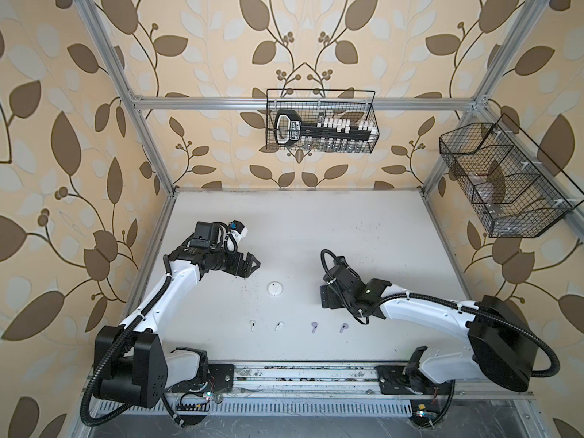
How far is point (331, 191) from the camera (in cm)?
122.5
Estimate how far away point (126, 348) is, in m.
0.452
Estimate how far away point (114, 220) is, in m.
0.871
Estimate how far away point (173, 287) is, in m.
0.513
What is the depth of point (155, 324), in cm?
44.0
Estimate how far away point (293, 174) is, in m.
1.199
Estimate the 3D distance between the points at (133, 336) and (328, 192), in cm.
96.6
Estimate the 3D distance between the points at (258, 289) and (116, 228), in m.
0.510
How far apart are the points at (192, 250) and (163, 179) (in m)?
0.719
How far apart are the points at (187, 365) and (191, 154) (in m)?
0.806
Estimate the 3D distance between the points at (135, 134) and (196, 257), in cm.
67.5
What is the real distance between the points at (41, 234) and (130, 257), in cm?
37.4
